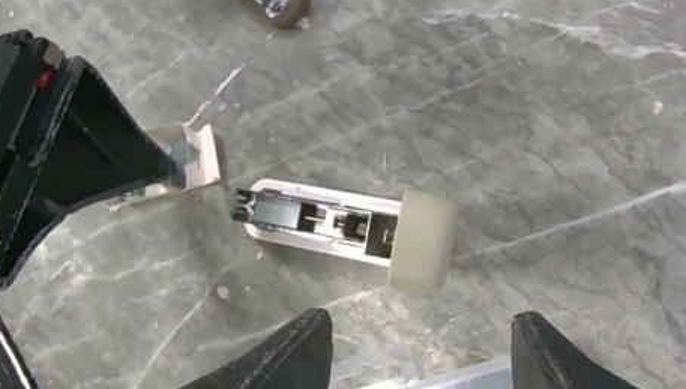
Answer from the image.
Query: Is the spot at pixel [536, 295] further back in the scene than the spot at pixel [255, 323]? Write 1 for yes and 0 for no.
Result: 0
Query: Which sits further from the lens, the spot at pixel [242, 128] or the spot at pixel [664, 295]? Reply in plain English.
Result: Measured from the camera, the farther of the spot at pixel [664, 295] and the spot at pixel [242, 128] is the spot at pixel [242, 128].
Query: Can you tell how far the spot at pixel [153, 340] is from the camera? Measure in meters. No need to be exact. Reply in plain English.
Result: The range from the camera to the spot at pixel [153, 340] is 0.36 m.
